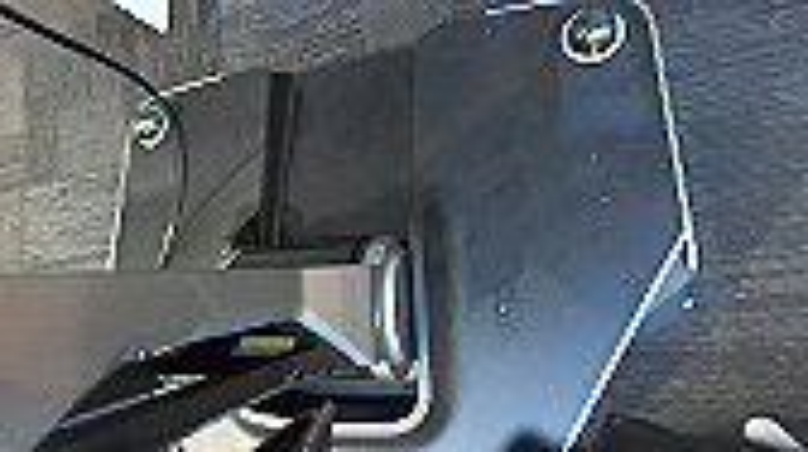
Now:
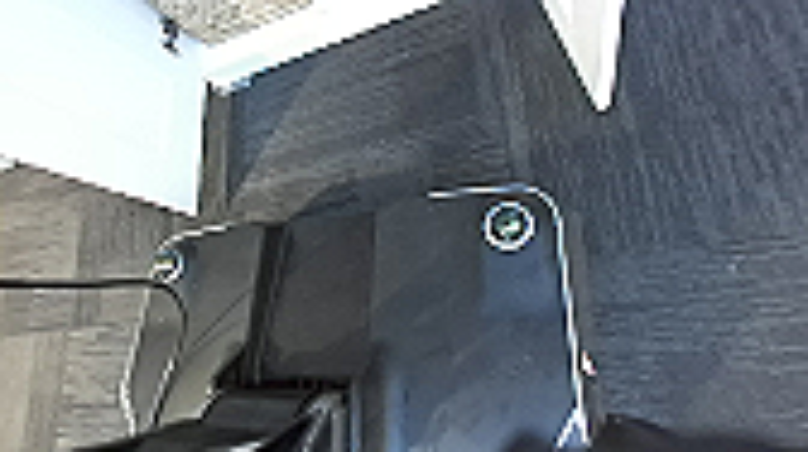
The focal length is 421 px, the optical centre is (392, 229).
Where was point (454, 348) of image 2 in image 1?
[528, 182]
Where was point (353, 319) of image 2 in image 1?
[391, 170]
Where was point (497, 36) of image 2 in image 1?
out of view
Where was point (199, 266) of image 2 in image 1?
[190, 126]
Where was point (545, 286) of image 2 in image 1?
[640, 98]
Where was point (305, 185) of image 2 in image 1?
[298, 55]
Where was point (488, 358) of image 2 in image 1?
[571, 188]
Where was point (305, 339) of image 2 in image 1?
[332, 197]
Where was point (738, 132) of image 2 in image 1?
out of view
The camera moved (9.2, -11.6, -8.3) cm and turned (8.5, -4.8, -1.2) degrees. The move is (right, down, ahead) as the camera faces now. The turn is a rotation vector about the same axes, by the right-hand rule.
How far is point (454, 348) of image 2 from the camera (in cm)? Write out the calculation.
Same point in image 1: (528, 182)
Lens distortion: small
Corrected for the turn = (528, 182) rotated by (-8.5, 4.8, 1.2) degrees = (568, 248)
Shift in x = 568 - 454 = 114 px
Pixels from centre = 568 - 392 = 176 px
Depth = (focal length * move right - pixels from centre * move ahead) / shift = (421 * 9.2 - 176 * (-8.3)) / 114 = (3873.2 - (-1460.8)) / 114 = 5334 / 114 = 46.8 cm
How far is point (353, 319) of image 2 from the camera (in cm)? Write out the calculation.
Same point in image 1: (391, 170)
Lens distortion: small
Corrected for the turn = (391, 170) rotated by (-8.5, 4.8, 1.2) degrees = (427, 233)
Shift in y = 233 - 319 = -86 px
Pixels from centre = 233 - 229 = 4 px
Depth = (focal length * move down - pixels from centre * move ahead) / shift = (421 * (-11.6) - 4 * (-8.3)) / (-86) = (-4883.6 - (-33.2)) / (-86) = -4850.4 / (-86) = 56.4 cm
